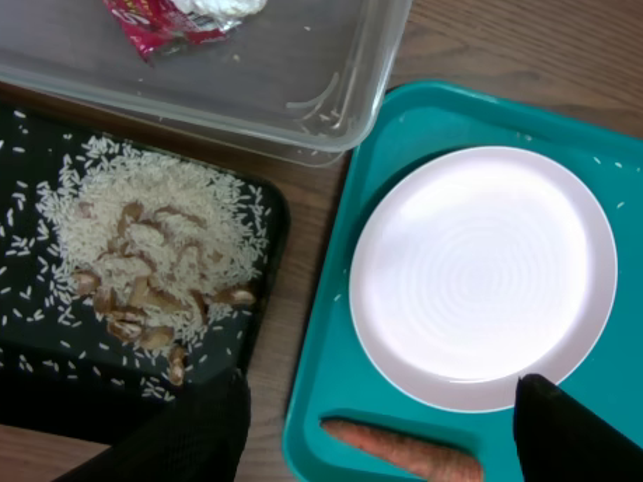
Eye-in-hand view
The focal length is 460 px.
As the camera sees it, are both 'the gripper isn't right of the red wrapper' and 'the red wrapper isn't left of the gripper' true?
No
If a vertical crop line were drawn between the carrot and the red wrapper, which side, left or right, should you keep to retain the carrot?
Right
For someone being photographed and looking back at this camera, is the carrot on their right or left?
Left
